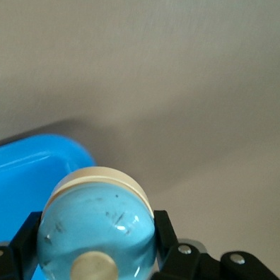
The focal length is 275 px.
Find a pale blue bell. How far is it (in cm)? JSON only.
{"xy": [97, 224], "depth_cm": 11.4}
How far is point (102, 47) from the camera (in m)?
0.212
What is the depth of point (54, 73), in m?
0.213
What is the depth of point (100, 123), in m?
0.224
